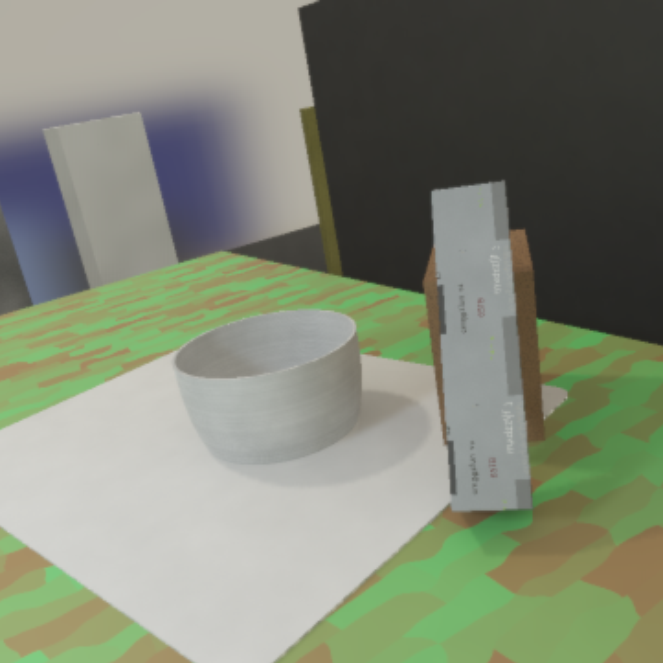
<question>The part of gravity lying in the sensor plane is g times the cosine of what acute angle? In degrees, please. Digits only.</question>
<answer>19</answer>
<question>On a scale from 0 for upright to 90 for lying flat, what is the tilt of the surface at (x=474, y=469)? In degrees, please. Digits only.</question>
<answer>33</answer>
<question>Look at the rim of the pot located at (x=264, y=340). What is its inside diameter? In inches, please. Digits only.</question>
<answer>5.1</answer>
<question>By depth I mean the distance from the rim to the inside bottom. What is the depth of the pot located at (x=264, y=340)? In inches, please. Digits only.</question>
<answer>2.6</answer>
